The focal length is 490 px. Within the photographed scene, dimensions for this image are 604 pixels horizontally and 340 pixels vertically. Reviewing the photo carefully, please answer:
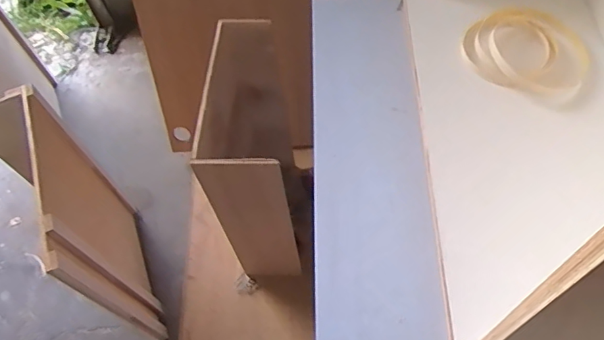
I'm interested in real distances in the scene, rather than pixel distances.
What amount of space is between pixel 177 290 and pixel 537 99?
1.168 meters

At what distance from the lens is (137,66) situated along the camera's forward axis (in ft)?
6.819

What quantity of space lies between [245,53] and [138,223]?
77.1cm

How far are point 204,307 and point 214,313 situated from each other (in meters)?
0.038

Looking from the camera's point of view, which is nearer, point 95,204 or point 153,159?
point 95,204

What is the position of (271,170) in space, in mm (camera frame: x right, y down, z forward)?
(-64, 1, 1015)

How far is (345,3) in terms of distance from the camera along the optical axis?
1016mm

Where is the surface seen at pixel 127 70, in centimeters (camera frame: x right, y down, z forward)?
(-74.1, -42.1, 207.0)

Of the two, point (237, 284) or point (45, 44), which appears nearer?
point (237, 284)

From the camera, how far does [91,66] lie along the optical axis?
208.0 centimetres

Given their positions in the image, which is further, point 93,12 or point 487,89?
point 93,12

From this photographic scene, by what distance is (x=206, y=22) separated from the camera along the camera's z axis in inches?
62.06

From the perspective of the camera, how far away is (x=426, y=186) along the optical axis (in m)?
0.820

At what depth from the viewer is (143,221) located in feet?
5.563

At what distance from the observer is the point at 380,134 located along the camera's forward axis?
884mm

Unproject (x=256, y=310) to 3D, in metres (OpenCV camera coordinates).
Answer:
(-0.139, 0.427, 1.477)

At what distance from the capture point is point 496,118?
34.17 inches

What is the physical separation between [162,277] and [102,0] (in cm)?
123.9

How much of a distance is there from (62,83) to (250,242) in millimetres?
1235

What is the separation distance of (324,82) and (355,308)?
0.433 meters

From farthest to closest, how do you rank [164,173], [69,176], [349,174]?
[164,173] → [69,176] → [349,174]

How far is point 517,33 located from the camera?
90.3 centimetres

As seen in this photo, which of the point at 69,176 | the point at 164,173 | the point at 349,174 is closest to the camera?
the point at 349,174
